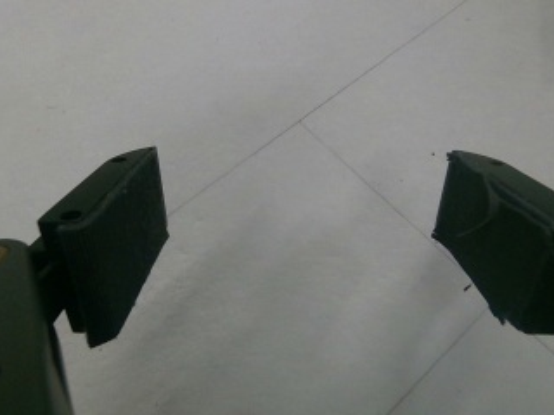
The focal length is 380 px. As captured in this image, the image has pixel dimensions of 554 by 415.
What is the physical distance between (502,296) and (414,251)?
0.139 feet

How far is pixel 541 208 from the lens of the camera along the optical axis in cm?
7.3

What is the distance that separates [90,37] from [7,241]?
136mm

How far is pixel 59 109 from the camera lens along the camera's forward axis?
0.154 metres

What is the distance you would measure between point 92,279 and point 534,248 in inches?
3.38

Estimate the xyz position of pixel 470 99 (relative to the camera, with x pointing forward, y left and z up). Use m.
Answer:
(0.148, -0.076, 0.043)

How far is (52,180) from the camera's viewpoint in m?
0.139

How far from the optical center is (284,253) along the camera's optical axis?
125 mm

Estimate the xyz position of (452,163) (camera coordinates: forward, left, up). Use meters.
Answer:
(0.097, -0.045, 0.011)

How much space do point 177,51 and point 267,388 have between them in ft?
0.463

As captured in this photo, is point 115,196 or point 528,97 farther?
point 528,97

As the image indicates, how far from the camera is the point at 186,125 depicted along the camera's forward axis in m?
0.148

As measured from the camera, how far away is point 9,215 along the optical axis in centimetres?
13.4

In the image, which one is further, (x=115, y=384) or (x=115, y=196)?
(x=115, y=384)

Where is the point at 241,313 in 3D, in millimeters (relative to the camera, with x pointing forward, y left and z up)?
(117, 11, -33)

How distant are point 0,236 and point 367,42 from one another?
0.532ft

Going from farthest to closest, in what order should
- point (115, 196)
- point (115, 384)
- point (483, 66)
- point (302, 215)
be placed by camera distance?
point (483, 66) > point (302, 215) > point (115, 384) > point (115, 196)

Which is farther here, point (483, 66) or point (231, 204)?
point (483, 66)

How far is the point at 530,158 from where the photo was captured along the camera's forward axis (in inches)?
5.38

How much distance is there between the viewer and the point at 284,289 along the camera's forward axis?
12.0cm

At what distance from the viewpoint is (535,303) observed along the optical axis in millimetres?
74

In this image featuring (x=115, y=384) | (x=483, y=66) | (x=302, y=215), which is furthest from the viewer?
(x=483, y=66)

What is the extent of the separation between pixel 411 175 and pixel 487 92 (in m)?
0.052
